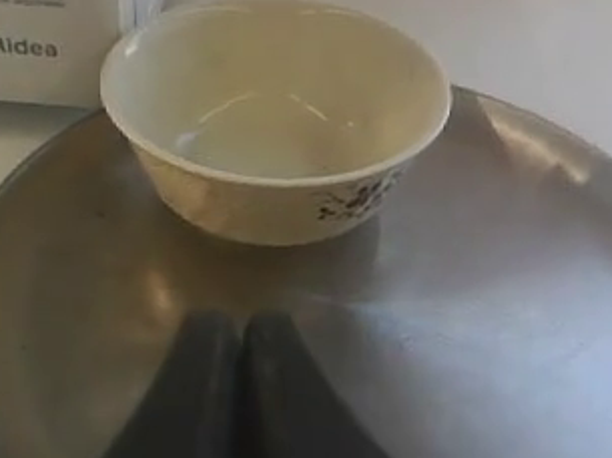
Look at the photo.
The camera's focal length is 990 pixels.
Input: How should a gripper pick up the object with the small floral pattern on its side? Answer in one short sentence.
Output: Grip it gently by the rim and keep it level as you lift.
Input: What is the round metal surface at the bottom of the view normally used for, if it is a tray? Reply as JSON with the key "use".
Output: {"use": "carrying or serving food and dishes"}
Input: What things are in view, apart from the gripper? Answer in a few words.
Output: A cream bowl, a round metal tray, and a white box-like item with printed text
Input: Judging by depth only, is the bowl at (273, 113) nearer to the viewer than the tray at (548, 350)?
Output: no
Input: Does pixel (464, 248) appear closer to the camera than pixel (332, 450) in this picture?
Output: no
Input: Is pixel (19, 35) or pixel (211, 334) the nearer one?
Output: pixel (211, 334)
